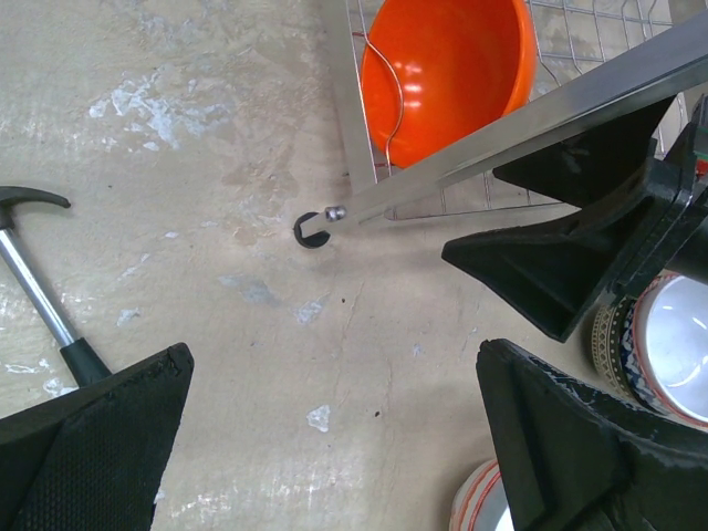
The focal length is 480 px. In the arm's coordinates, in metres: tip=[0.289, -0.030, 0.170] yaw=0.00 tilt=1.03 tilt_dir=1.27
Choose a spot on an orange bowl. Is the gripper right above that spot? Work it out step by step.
Orange bowl: at (456, 44)
Spot straight below the gripper: (236, 340)
Gap right in the image ~ 0.101 m
Gap up in the image ~ 0.173 m
Image right, in the arm's axes = (cos(yaw), sin(yaw)) = (cos(0.00), sin(0.00)) = (1.000, 0.000)
Image up, in the arm's axes = (-sin(yaw), cos(yaw)) = (0.000, 1.000)
Move = gap right * image right + gap up * image up = 0.101 * (1.000, 0.000) + 0.173 * (0.000, 1.000) = (0.101, 0.173) m
Target = tip + move = (0.289, -0.030) + (0.101, 0.173) = (0.390, 0.143) m
Distance to move = sqrt(0.101**2 + 0.173**2) = 0.200 m
Lined up (within 0.02 m)? 0.200 >= 0.02, so no
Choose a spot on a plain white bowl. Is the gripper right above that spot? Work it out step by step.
Plain white bowl: at (704, 334)
Spot straight below the gripper: (236, 340)
Gap right in the image ~ 0.362 m
Gap up in the image ~ 0.004 m
Image right, in the arm's axes = (cos(yaw), sin(yaw)) = (cos(0.00), sin(0.00)) = (1.000, 0.000)
Image up, in the arm's axes = (-sin(yaw), cos(yaw)) = (0.000, 1.000)
Move = gap right * image right + gap up * image up = 0.362 * (1.000, 0.000) + 0.004 * (0.000, 1.000) = (0.362, 0.004) m
Target = tip + move = (0.289, -0.030) + (0.362, 0.004) = (0.651, -0.026) m
Distance to move = sqrt(0.362**2 + 0.004**2) = 0.362 m
Lined up (within 0.02 m)? 0.362 >= 0.02, so no
